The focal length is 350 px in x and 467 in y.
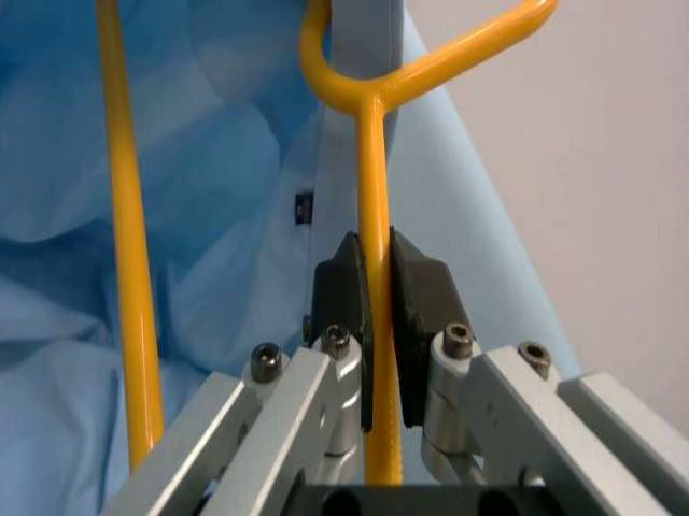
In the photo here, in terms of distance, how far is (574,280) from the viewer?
1.570ft

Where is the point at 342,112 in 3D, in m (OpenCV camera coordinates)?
(0.001, -0.045, 0.142)

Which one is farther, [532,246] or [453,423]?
[532,246]

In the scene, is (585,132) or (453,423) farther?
(585,132)

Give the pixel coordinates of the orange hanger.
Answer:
(371, 161)

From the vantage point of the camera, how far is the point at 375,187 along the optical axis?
0.13m

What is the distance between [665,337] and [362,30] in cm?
53.9

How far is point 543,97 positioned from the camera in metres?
0.47

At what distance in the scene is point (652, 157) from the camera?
0.44m

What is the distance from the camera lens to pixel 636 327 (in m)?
0.46

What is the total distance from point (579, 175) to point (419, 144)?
0.24 metres

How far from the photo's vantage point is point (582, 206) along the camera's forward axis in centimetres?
46.8

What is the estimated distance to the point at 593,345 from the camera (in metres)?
0.48

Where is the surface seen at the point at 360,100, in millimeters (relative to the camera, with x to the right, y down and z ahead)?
(7, -47, 136)

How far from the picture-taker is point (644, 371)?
46.1 centimetres

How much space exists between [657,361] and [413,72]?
526mm

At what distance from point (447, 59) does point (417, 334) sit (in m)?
0.09
